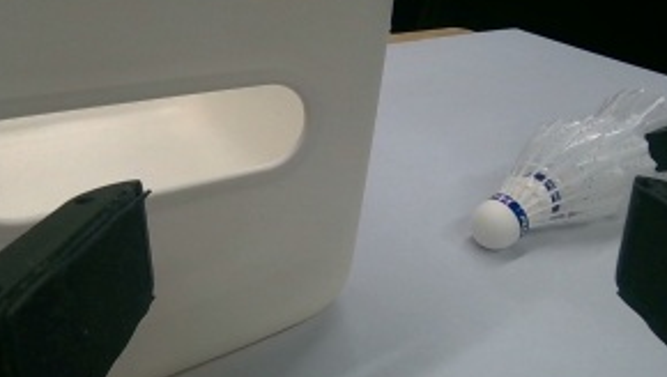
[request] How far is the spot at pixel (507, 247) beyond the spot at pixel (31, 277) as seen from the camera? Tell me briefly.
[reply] It's 8.1 inches farther away.
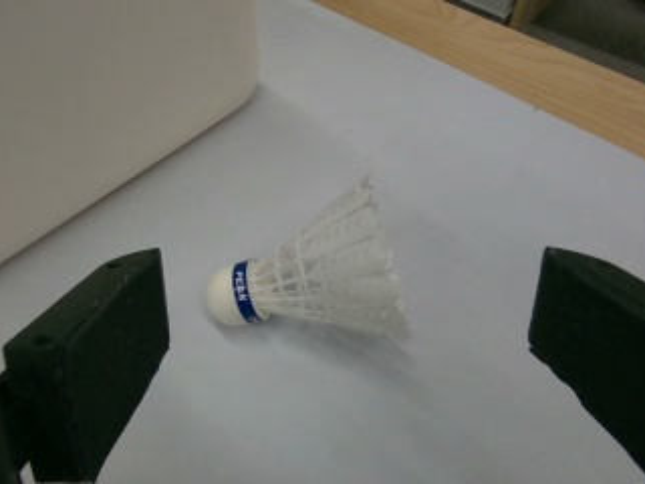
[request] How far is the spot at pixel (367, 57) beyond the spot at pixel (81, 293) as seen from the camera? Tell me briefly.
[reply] It's 8.3 inches farther away.
